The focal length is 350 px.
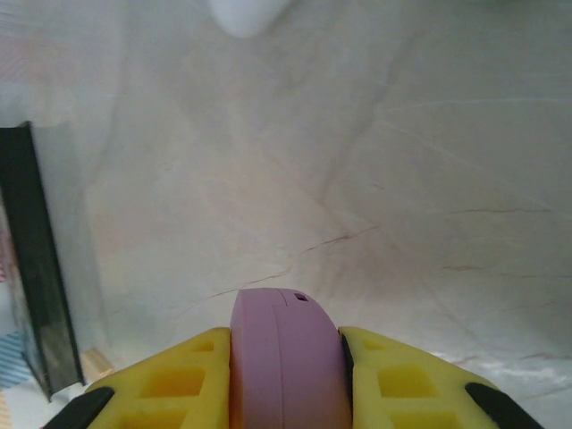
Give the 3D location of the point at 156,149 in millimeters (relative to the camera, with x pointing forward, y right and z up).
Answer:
(217, -77, 41)

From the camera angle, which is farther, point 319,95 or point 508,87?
point 319,95

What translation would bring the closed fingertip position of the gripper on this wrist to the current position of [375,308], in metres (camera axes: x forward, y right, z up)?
(0.035, 0.033, 0.001)

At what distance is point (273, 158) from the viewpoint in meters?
0.150

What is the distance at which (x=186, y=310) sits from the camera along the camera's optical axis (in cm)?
23.1

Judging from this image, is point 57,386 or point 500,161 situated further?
point 57,386

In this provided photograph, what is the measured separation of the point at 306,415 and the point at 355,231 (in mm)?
72

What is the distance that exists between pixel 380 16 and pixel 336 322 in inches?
4.34

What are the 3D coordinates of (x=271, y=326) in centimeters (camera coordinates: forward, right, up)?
(7.9, -0.2, -2.5)

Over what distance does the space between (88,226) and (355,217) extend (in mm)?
304

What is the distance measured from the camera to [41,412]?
609 mm

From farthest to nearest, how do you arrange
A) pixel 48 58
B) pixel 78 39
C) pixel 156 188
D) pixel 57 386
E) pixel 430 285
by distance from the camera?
pixel 57 386 > pixel 48 58 > pixel 78 39 > pixel 156 188 > pixel 430 285

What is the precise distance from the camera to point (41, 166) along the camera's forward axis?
42.3 centimetres

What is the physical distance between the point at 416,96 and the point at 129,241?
24.2 centimetres

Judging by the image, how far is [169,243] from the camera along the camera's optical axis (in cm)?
22.9

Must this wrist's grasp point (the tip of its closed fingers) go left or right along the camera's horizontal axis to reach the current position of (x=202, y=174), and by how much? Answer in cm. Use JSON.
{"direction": "left", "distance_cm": 4.4}

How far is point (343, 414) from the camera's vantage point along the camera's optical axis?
0.070 m

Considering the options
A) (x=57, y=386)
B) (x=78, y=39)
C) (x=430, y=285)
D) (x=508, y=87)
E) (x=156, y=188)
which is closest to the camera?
(x=508, y=87)

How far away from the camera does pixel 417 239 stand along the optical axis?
0.367 feet

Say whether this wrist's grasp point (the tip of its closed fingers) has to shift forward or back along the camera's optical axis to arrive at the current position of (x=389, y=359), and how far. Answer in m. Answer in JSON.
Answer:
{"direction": "back", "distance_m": 0.021}

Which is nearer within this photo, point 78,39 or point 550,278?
point 550,278

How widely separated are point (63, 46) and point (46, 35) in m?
0.044

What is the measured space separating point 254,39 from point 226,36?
0.019m

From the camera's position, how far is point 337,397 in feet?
0.233

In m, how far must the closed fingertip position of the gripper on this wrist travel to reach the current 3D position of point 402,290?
0.048

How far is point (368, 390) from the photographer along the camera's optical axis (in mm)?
61

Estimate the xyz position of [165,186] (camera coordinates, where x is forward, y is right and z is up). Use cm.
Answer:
(21.9, -7.2, 1.8)
